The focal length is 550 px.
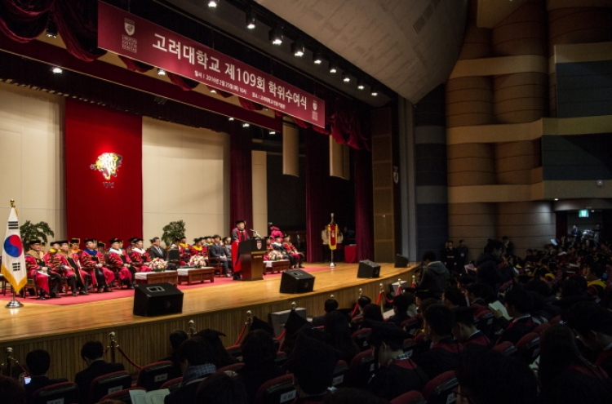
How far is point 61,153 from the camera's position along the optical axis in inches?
406

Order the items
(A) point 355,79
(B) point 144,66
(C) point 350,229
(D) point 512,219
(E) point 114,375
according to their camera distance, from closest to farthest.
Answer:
(E) point 114,375
(B) point 144,66
(A) point 355,79
(D) point 512,219
(C) point 350,229

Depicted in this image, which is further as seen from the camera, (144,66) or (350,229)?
(350,229)

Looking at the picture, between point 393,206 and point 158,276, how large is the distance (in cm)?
693

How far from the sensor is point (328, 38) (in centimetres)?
886

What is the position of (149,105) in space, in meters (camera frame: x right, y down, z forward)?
(-3.25, -2.00, 11.34)

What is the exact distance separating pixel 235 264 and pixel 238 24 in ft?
14.5

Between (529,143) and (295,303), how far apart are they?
941cm

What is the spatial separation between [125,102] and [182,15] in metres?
3.35

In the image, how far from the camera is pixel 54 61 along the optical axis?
328 inches

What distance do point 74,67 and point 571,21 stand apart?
11.5m

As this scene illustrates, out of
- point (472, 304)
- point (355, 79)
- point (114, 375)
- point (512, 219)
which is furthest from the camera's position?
point (512, 219)

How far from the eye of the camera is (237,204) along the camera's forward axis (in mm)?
13883

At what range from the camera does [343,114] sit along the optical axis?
1276 cm

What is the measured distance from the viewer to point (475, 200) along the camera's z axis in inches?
558

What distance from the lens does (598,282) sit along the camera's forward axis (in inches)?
217

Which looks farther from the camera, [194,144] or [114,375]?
[194,144]

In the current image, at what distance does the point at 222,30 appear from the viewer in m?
8.74

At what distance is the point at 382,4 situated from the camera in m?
8.52

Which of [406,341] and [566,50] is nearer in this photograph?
[406,341]

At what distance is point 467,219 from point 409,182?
5.92 feet

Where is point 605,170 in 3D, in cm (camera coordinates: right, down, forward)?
(730, -76, 1328)

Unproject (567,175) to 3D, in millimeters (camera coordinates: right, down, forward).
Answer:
(6329, -652, 13195)
